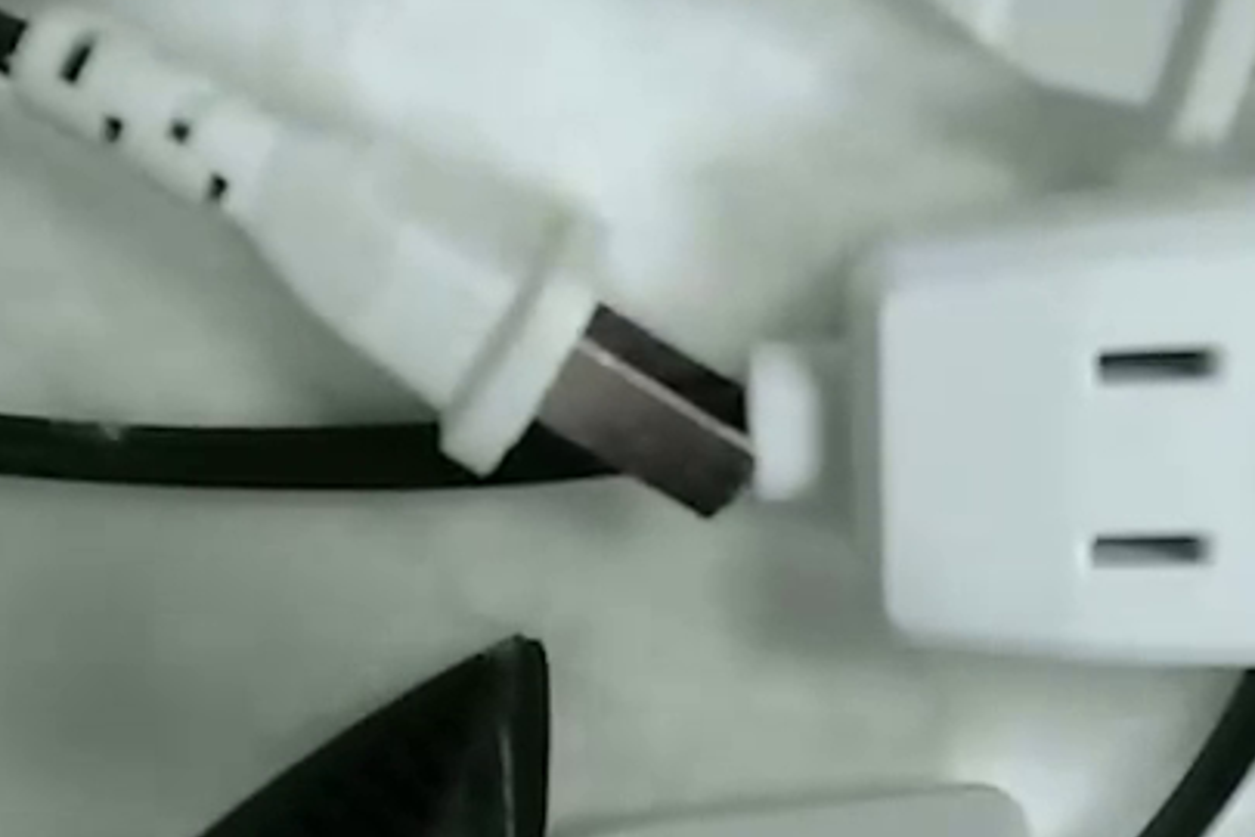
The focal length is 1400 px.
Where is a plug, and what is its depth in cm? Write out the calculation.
Position in the image: (447, 268)
Endpoints: (198, 74), (723, 505)
Span in pixels = sqrt((723 - 198)^2 + (505 - 74)^2) = 679 px
Physical span: about 4.5 cm
Distance from the camera = focal length * physical span / span in pixels = 1400 * 4.5 / 679 = 9.3 cm
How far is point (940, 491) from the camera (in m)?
0.093
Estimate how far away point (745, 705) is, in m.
0.121
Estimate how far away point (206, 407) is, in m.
0.113
